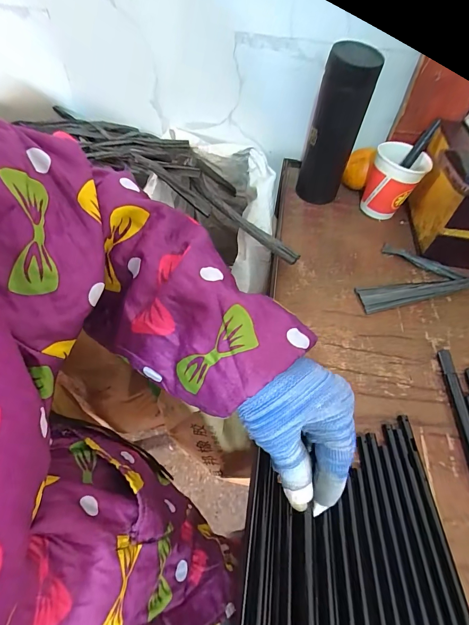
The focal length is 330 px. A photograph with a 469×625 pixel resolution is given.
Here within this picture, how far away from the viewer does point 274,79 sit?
1.615ft

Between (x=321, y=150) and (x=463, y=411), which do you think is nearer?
(x=463, y=411)

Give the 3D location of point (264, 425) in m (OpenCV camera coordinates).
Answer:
(0.018, 0.069, 0.201)

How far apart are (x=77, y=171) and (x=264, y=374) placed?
189 mm

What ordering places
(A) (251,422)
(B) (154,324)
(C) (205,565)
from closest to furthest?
(A) (251,422)
(B) (154,324)
(C) (205,565)

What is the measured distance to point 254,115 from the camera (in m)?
0.619

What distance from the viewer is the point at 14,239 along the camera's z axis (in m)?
0.186

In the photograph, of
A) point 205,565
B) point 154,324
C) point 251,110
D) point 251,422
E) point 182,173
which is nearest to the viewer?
point 251,422

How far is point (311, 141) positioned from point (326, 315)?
252 millimetres

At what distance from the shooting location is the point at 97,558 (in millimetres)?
245

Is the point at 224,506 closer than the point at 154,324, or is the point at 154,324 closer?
the point at 154,324

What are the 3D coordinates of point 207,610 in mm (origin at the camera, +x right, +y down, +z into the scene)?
(-27, 292, 323)

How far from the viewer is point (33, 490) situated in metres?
0.177

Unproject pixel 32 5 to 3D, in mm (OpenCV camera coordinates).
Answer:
(-278, -424, 454)

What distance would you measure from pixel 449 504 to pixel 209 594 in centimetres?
24.9

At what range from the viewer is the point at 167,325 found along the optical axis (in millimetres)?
231

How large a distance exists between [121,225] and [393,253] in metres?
0.372

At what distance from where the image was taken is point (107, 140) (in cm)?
52.5

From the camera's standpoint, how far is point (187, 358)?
0.225m

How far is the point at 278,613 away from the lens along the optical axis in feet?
0.786

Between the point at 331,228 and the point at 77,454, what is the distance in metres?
0.429

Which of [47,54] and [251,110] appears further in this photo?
[251,110]

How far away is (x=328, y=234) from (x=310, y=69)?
24.5cm
